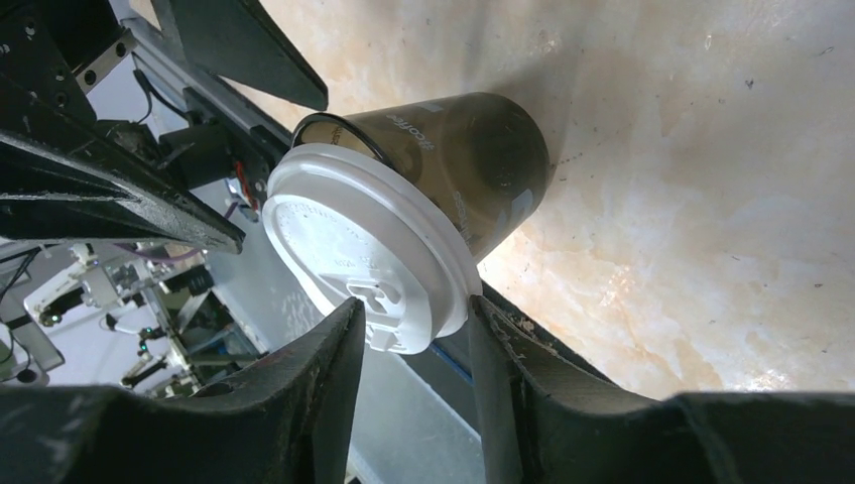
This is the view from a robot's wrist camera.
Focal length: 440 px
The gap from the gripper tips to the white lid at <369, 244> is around 3.2 cm.
